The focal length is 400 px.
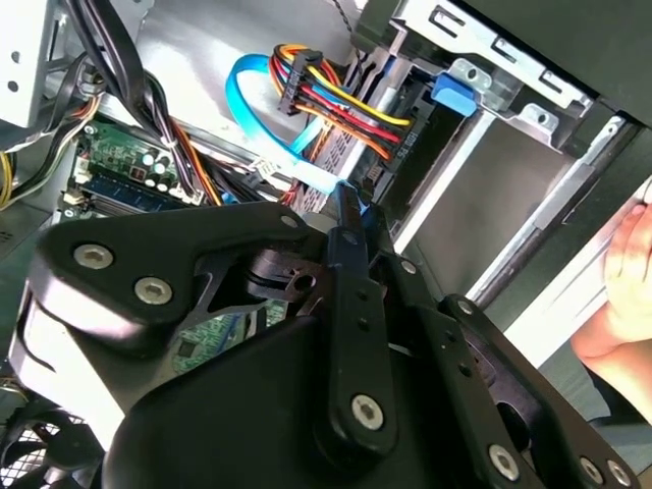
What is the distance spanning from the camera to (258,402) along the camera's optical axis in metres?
0.065

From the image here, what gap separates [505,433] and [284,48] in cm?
15.3

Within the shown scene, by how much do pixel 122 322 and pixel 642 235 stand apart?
424 millimetres

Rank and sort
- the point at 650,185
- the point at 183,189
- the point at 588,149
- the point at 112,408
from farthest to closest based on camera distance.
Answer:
the point at 650,185 > the point at 183,189 > the point at 588,149 > the point at 112,408

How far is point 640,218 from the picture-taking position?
35.9cm

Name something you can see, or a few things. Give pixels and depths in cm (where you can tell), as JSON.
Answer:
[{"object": "coloured power leads", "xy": [343, 95], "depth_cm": 15.2}, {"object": "blue data cable", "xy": [238, 103]}]

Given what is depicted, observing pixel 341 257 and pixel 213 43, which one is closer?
pixel 341 257

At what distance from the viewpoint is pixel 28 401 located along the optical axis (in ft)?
1.064

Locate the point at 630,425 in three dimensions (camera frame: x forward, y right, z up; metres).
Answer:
(0.733, 0.561, -0.337)

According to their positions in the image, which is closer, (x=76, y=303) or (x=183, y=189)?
(x=76, y=303)

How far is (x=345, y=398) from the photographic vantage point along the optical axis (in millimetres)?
64

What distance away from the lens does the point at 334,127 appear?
9.02 inches

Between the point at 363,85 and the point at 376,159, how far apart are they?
58 mm

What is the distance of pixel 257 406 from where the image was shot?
6.5 cm

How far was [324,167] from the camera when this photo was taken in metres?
0.219

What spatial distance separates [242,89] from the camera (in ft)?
0.965

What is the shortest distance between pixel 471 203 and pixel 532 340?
0.915 feet

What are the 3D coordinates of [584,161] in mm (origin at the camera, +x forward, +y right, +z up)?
(160, 104, 32)
